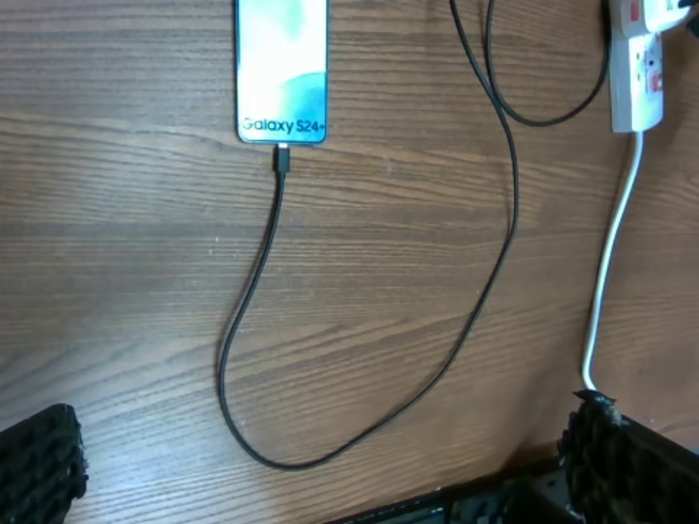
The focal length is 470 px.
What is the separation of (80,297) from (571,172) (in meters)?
0.52

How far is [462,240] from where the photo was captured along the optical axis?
1.624 feet

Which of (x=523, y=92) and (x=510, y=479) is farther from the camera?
(x=510, y=479)

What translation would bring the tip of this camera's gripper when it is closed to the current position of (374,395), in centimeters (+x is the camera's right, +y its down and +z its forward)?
(3.3, 9.8, 37.8)

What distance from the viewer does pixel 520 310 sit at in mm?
556

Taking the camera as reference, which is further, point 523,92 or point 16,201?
point 523,92

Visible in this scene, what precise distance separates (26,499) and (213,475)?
1.202 feet

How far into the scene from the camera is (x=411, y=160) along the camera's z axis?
44.8cm

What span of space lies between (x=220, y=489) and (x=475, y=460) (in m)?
0.30

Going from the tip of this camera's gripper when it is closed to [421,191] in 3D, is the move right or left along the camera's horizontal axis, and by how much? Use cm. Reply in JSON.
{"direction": "right", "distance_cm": 7.7}

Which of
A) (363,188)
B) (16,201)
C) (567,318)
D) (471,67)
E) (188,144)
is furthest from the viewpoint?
(567,318)

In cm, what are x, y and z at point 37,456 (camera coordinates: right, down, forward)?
(-5.1, 3.2, 7.3)

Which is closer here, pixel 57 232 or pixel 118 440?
pixel 57 232

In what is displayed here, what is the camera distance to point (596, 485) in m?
0.09

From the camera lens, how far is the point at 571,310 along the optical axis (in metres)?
0.60

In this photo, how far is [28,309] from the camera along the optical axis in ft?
1.02

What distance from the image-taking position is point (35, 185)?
30.1 cm

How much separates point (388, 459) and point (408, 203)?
10.43 inches

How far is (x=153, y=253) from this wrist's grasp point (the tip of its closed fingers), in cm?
29.1

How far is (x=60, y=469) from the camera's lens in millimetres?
80

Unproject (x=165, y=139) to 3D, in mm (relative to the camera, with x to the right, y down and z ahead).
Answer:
(-136, -91, 338)

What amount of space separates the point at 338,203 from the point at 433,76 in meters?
0.15

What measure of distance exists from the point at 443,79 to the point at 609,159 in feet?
0.87

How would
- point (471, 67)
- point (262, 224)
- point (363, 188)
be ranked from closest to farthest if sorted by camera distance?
point (262, 224) → point (363, 188) → point (471, 67)

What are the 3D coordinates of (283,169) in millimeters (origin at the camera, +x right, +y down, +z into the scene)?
(-54, -75, 381)

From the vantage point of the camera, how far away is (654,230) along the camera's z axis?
65.8cm

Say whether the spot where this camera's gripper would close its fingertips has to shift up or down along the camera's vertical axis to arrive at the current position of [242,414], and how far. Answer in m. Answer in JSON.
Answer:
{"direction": "down", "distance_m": 0.099}
